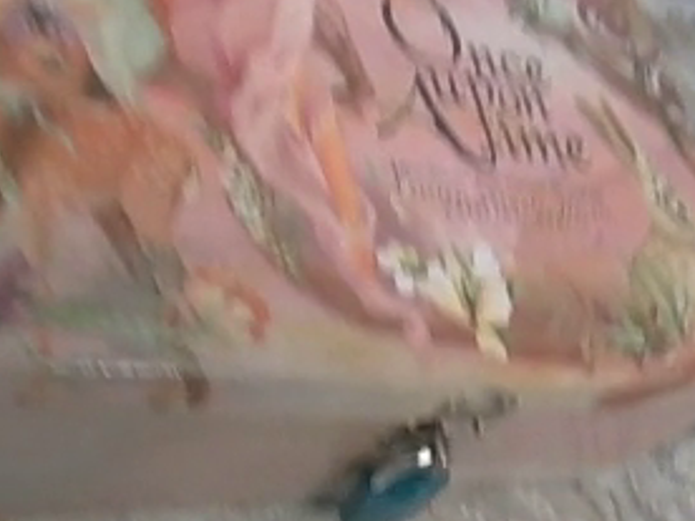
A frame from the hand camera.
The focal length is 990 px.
From the camera, how far is the point at <235, 174>? Answer: 215 mm
From the camera, how far is the padlock @ <394, 476>? Answer: 245 mm
From the camera, how far is the point at <109, 122>? Answer: 204 mm
From the camera, how far is the point at <346, 172>? Answer: 233 mm
From the camera, how far is the pink tin @ <263, 152>? Answer: 222 mm
From the camera, how far is the point at <547, 502>? Answer: 324 mm
Relative to the camera, is the point at <378, 341> farther off than the point at <562, 451>? Answer: no
